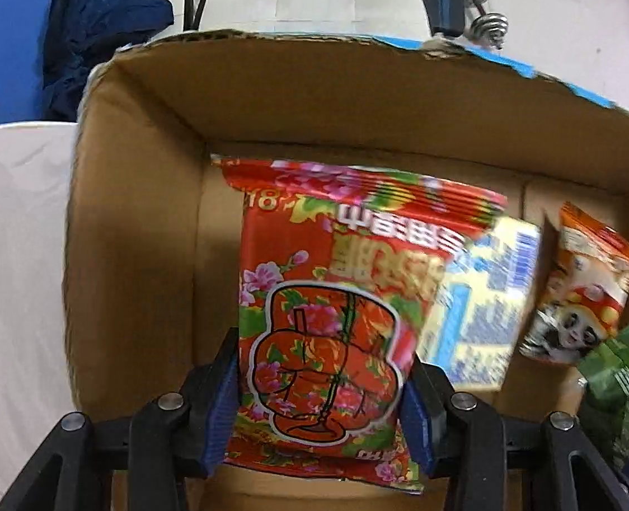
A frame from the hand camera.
1. Of point column 319, row 446 and point column 162, row 403, which has the smaller depth?
Point column 162, row 403 is nearer the lens.
2. Give me the depth of the red flowered snack bag at column 340, row 312.
I'd say 3.4 inches.
3. Point column 550, row 32 and point column 461, row 162: which one is nearer to the camera?
I'd say point column 461, row 162.
